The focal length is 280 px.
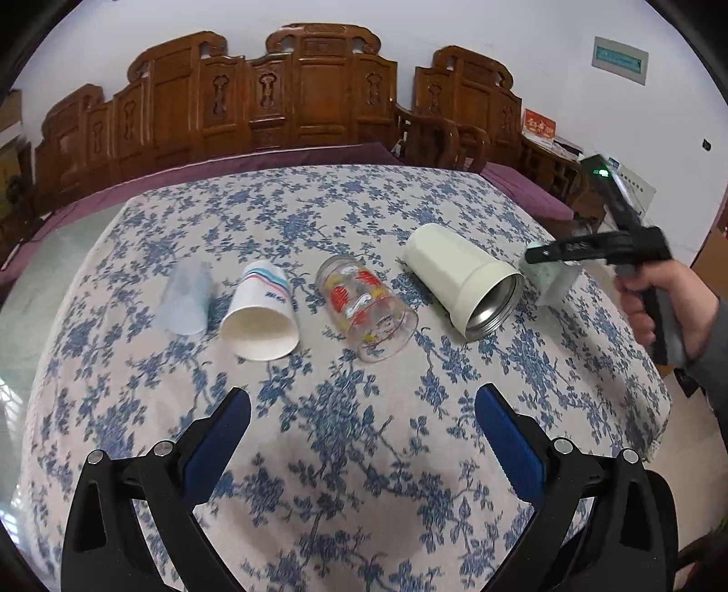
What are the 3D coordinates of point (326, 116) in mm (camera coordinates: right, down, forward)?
(-172, -871, 1040)

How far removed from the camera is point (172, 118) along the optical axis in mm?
818

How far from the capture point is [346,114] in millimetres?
1054

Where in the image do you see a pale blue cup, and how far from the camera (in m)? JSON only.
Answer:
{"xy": [185, 298], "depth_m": 0.241}

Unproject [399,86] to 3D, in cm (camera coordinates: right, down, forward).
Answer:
(17.6, -110.9, 106.0)

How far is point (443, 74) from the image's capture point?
3.295 ft

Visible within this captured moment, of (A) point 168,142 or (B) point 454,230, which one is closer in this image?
(B) point 454,230

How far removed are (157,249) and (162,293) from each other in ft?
0.392

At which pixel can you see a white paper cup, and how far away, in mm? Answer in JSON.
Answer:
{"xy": [262, 314], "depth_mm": 223}

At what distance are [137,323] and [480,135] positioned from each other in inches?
39.57

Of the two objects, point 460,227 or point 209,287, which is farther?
point 460,227

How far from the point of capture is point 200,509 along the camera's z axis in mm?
151

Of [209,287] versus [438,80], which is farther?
[438,80]

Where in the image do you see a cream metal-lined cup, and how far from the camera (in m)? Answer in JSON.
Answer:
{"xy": [460, 285], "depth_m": 0.262}

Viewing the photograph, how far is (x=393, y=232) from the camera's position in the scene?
1.417 ft

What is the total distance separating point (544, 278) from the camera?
0.275 metres

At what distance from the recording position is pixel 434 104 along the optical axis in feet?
3.622

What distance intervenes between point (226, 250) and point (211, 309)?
0.368 ft

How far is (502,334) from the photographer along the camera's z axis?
0.307 metres

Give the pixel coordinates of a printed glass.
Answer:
(366, 314)

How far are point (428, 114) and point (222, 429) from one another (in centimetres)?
151.8
